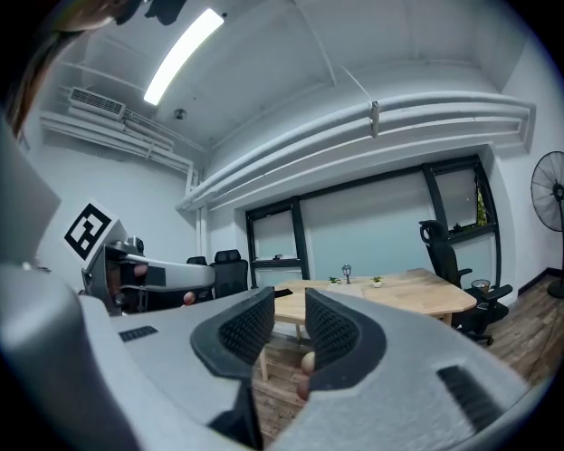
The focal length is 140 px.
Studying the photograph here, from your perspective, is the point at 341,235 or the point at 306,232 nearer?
the point at 341,235

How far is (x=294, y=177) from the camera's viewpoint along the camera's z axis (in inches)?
61.06

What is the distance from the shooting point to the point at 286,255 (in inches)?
75.15

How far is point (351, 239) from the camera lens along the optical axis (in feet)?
4.870

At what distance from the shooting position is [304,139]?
1.115 meters

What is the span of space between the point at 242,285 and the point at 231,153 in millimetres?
2093

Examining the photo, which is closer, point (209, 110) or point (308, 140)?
point (308, 140)

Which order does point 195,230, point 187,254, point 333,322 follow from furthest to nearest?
point 195,230 > point 187,254 > point 333,322

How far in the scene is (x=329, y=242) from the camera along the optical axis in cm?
162.5

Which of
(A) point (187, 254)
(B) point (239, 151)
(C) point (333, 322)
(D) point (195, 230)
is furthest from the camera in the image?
(D) point (195, 230)

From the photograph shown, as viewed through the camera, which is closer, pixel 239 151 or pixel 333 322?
pixel 333 322

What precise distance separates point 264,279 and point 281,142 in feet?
6.134

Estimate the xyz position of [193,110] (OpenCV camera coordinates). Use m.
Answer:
(-1.427, -1.801, 1.539)

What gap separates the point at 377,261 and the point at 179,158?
332.4 centimetres

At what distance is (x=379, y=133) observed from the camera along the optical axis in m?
0.944

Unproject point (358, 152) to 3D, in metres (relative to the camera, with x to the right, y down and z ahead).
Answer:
(0.787, -0.745, 1.174)

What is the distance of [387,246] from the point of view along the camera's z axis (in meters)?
1.263

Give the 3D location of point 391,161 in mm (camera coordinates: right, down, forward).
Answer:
(1058, -612, 1019)

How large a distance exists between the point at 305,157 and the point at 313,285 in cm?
127.6

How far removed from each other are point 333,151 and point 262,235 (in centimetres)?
152.1

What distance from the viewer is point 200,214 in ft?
7.326

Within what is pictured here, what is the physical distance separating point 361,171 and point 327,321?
1.534m

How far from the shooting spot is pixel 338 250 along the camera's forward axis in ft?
5.124
